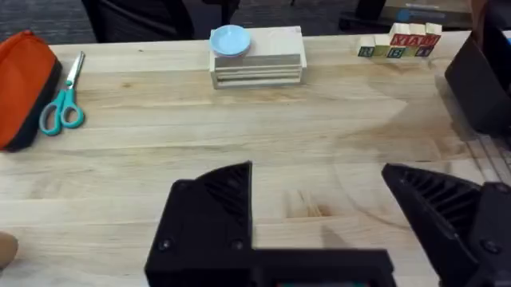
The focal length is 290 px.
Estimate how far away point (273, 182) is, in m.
0.498
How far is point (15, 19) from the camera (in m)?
1.933
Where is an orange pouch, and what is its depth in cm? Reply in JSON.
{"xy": [30, 67], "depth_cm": 55.5}
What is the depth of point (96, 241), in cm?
45.6
